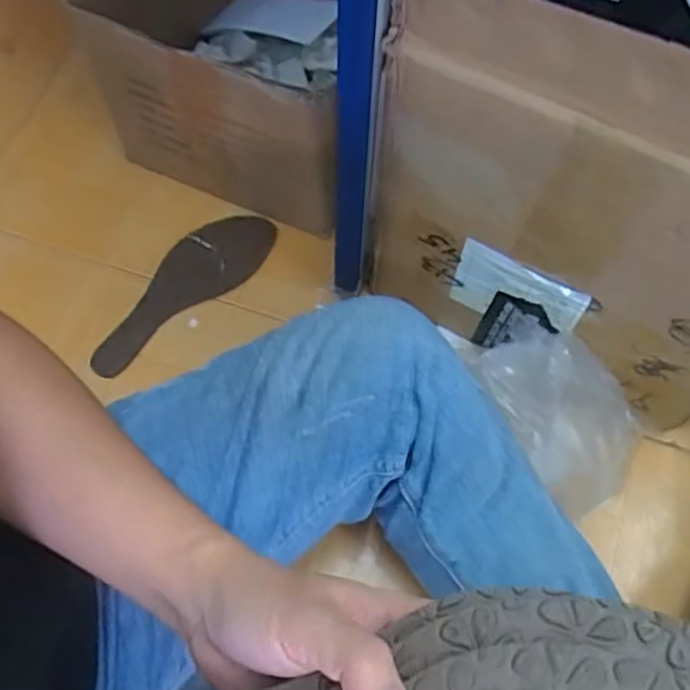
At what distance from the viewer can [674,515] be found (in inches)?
23.82

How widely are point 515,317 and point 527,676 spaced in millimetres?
393

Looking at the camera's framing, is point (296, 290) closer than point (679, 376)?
No

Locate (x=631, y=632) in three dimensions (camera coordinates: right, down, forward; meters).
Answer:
(0.104, 0.105, 0.259)

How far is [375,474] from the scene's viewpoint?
493mm

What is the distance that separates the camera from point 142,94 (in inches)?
26.27

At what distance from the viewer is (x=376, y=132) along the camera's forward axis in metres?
0.526

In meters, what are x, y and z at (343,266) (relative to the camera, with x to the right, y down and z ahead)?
(-0.002, -0.078, 0.702)

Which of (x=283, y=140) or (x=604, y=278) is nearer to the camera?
(x=604, y=278)

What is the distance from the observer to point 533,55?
399mm

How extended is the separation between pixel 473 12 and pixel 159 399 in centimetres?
31.5

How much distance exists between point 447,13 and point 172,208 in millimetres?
436

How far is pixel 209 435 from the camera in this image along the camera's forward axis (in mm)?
484

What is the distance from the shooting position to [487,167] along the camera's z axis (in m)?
0.479

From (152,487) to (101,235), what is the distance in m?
0.488

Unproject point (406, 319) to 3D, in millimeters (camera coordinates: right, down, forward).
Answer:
(44, -18, 509)

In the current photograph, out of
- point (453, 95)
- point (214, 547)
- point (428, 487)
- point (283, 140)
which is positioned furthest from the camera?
point (283, 140)

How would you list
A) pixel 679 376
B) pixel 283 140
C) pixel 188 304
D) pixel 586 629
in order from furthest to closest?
pixel 188 304 → pixel 283 140 → pixel 679 376 → pixel 586 629

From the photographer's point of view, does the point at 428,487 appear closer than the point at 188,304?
Yes

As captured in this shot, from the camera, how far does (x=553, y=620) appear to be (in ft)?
0.869

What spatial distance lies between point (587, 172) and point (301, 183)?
12.58 inches

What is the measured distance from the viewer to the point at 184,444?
19.02 inches

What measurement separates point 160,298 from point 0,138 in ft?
1.018
